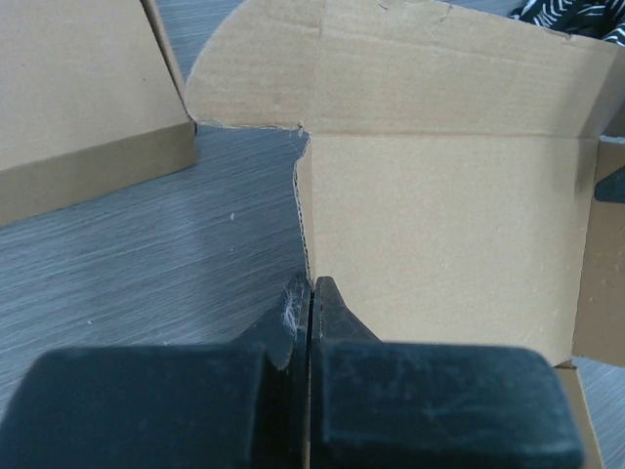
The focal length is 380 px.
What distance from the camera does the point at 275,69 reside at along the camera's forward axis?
5.71 inches

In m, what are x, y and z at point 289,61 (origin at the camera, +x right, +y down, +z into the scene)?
(-0.009, -0.067, 0.145)

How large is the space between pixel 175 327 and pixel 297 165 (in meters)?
0.186

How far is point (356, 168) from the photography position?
0.182 metres

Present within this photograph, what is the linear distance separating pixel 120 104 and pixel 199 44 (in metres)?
0.127

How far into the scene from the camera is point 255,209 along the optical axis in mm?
328

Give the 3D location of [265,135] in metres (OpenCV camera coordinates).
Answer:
(-0.043, -0.091, 0.343)

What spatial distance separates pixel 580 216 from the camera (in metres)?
0.264

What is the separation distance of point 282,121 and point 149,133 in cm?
13.6

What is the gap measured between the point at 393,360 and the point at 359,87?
0.148 meters

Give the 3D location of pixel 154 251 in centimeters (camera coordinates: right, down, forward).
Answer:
(-12.3, 1.2, 29.7)

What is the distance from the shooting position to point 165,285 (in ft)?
0.969

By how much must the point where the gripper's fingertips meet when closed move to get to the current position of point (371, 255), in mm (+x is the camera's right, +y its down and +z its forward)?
(33, -7, 50)

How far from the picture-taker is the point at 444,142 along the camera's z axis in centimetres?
19.9

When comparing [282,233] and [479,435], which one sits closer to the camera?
[479,435]

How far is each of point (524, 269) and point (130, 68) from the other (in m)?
0.293

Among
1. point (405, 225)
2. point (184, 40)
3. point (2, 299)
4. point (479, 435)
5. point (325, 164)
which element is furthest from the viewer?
point (184, 40)

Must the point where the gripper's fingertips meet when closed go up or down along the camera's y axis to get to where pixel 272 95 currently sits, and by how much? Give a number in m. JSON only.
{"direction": "up", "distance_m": 0.072}

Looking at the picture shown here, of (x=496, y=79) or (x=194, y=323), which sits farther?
(x=194, y=323)

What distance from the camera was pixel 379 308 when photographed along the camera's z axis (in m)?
0.210

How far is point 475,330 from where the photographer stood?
0.241m

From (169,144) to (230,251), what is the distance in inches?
3.78

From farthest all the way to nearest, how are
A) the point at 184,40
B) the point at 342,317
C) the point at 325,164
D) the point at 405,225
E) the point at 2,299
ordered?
the point at 184,40 → the point at 2,299 → the point at 405,225 → the point at 325,164 → the point at 342,317

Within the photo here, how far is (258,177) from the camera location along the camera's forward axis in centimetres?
33.4

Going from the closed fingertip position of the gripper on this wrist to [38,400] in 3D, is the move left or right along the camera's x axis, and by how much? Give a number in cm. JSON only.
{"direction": "left", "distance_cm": 2.1}

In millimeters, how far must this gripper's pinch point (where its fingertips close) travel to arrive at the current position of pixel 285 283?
178

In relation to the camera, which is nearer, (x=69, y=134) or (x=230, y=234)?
(x=69, y=134)
